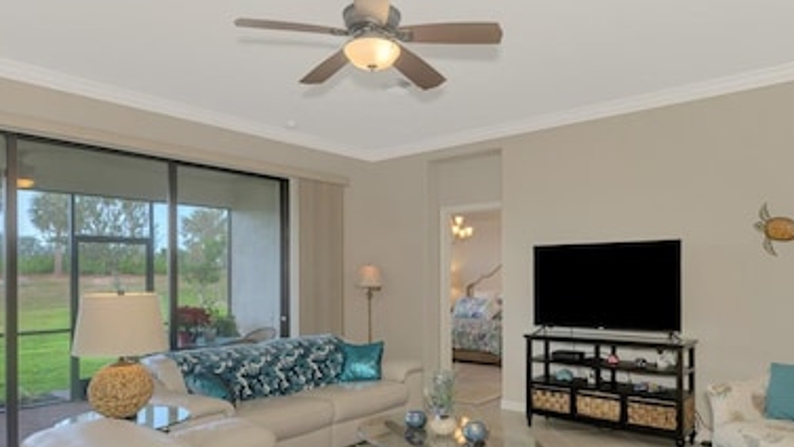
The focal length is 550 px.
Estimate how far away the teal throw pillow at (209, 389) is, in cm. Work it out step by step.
Edges: (185, 380), (232, 392)
Physical span ≈ 33.8 cm
Apparent span = √((232 − 185)² + (392 − 380)²) = 49 px
Depth = focal length × physical span / apparent span = 550 × 33.8 / 49 = 379.4 cm
